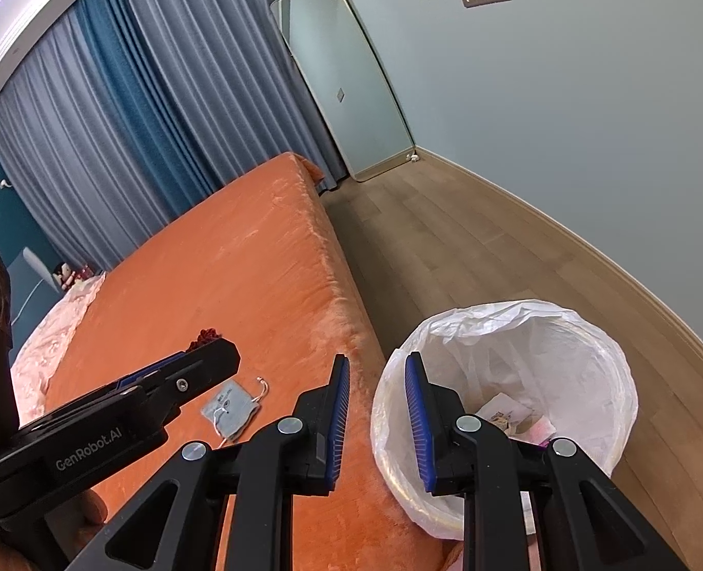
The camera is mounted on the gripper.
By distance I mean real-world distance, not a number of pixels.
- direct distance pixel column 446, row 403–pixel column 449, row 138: 172.9 cm
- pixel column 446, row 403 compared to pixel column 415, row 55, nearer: pixel column 446, row 403
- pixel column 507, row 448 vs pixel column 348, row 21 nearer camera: pixel column 507, row 448
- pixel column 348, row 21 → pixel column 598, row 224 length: 192.1 cm
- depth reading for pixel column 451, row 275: 114.1 cm
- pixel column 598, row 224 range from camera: 77.5 cm
